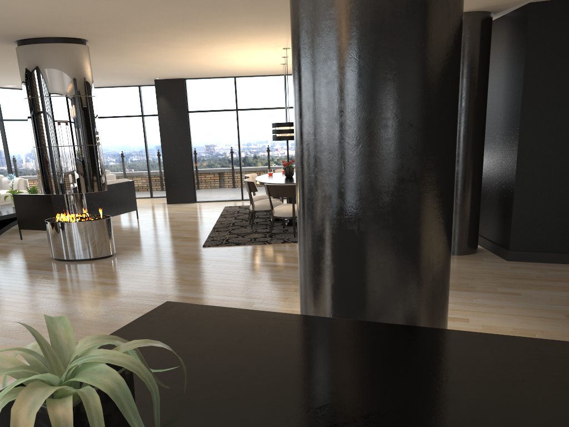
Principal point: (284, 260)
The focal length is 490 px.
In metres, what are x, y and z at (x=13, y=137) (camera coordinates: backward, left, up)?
(-11.45, 6.33, 2.88)

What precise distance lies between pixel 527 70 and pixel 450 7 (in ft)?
11.8

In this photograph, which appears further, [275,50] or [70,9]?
[275,50]

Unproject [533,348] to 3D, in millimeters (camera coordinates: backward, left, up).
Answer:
(-1150, -583, -207)

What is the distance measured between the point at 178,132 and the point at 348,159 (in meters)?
9.48

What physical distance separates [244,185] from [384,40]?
9.47m

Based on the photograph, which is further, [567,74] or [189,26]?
[189,26]

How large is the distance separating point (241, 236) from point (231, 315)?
6146mm

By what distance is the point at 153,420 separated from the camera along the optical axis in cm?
93

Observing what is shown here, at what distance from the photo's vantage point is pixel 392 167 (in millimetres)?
2229

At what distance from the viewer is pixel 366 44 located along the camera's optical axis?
2.08 m

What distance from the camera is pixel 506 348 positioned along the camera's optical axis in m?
1.16

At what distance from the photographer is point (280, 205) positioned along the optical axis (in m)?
7.58

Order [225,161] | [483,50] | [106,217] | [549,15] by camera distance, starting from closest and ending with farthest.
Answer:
[549,15] < [483,50] < [106,217] < [225,161]

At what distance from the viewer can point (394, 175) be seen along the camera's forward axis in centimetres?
224

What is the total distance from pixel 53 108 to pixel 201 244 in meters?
2.58

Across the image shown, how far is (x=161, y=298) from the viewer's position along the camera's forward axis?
4909mm

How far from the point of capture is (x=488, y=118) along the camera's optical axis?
6.08 meters

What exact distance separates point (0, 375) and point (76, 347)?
114 millimetres

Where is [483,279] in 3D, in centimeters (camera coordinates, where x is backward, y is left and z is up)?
(-509, -207, -20)

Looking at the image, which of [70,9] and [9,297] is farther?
[9,297]

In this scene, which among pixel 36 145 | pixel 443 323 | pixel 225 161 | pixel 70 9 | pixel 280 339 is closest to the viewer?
pixel 280 339

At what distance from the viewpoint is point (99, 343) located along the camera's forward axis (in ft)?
2.62
